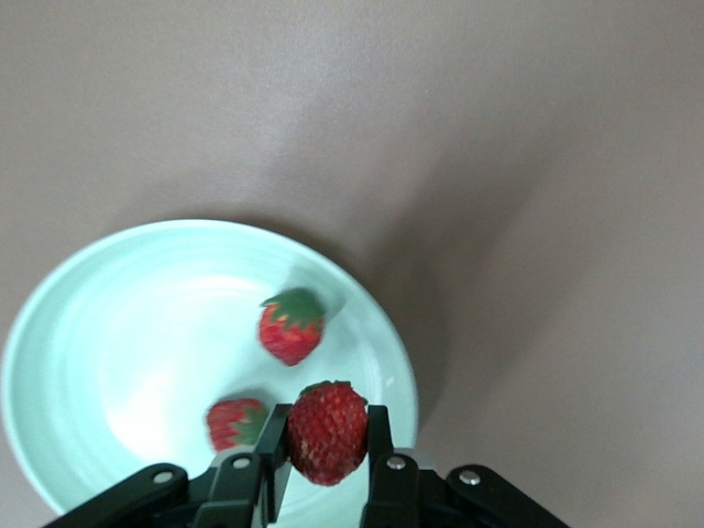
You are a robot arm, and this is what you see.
Find the distance between the red strawberry near x=328, y=418 and the pale mint plate near x=135, y=334. No need to be exact. Reply in plain English.
Answer: I get 13 centimetres.
With the gripper opened to 5 centimetres, will the red strawberry near x=328, y=418 fit between the fingers?
Answer: Yes.
Given the pale mint plate and the red strawberry near x=328, y=418, return the one farther from the camera. Reply in plain English.
Answer: The pale mint plate sits farther back.
